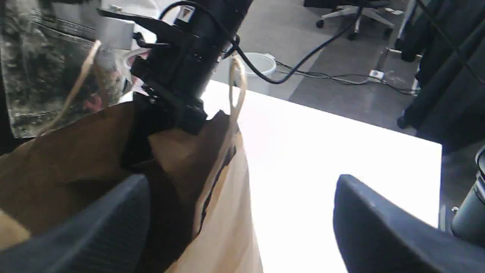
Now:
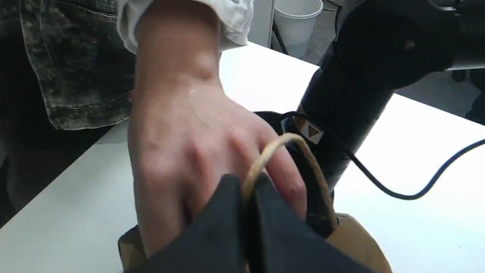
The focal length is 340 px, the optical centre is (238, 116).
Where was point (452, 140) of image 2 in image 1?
[360, 139]
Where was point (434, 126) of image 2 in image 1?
[347, 130]
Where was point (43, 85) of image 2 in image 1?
[10, 97]
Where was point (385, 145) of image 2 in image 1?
[304, 144]
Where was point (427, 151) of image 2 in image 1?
[339, 147]
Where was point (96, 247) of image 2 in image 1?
hidden
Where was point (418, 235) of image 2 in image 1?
[325, 206]
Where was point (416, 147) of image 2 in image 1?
[330, 145]
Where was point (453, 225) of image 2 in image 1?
hidden
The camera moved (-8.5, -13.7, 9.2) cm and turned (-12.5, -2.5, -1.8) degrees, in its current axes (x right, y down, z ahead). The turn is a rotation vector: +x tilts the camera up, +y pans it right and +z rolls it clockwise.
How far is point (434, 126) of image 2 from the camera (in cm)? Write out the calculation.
Same point in image 1: (347, 130)
Lens distortion: small
Corrected for the turn = (347, 130) rotated by (12.5, 2.5, 1.8) degrees = (366, 59)
Disparity in x = 366 − 434 = -68 px
Pixels from centre = 366 − 238 = 128 px
Depth = (focal length × move right − pixels from centre × move ahead) ÷ disparity = (340 × (-8.5) − 128 × 9.2) ÷ (-68) = (-2890 − 1177.6) ÷ (-68) = -4067.6 ÷ (-68) = 59.8 cm
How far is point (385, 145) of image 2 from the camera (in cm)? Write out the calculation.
Same point in image 1: (304, 144)
Lens distortion: small
Corrected for the turn = (304, 144) rotated by (12.5, 2.5, 1.8) degrees = (320, 72)
Disparity in y = 72 − 145 = -73 px
Pixels from centre = 72 − 116 = -44 px
Depth = (focal length × move down − pixels from centre × move ahead) ÷ disparity = (340 × (-13.7) − (-44) × 9.2) ÷ (-73) = (-4658 − (-404.8)) ÷ (-73) = -4253.2 ÷ (-73) = 58.3 cm
